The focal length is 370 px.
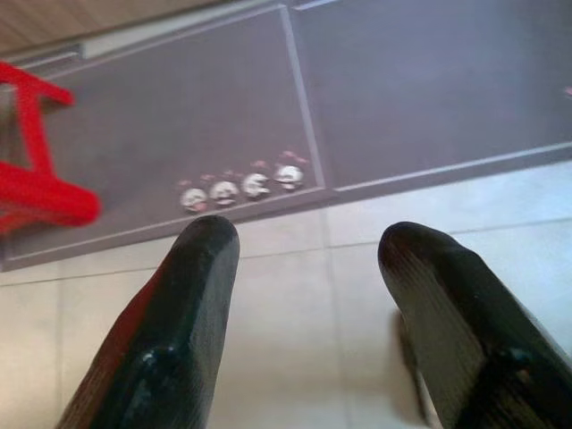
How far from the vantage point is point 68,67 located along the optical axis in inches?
35.81

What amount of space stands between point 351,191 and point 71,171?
66.8cm

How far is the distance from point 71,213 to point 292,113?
497 millimetres

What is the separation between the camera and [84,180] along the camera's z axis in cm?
86.1

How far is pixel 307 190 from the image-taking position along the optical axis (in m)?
0.721

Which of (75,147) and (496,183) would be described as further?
(75,147)

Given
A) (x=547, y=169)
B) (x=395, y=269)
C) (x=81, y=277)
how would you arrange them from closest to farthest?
1. (x=395, y=269)
2. (x=547, y=169)
3. (x=81, y=277)

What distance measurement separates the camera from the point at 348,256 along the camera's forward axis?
66.8 centimetres

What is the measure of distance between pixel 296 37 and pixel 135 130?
431 mm

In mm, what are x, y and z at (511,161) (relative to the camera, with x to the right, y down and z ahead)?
(403, -95, 656)

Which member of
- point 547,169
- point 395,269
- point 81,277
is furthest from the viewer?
point 81,277

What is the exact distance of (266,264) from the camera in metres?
0.703

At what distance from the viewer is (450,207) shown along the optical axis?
664mm

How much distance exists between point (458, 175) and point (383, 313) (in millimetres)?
291

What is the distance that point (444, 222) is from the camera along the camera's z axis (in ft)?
2.152

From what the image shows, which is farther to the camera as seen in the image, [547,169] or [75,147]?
[75,147]

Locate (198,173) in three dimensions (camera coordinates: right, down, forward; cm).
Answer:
(-19.4, -8.6, 78.4)

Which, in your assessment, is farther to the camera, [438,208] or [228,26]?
[228,26]

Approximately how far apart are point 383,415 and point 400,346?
0.381 feet

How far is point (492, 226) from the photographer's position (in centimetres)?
62.6

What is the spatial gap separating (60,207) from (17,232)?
0.822 feet

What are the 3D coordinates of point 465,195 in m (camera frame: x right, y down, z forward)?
(0.320, -0.034, 0.660)

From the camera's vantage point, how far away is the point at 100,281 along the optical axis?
80.2cm
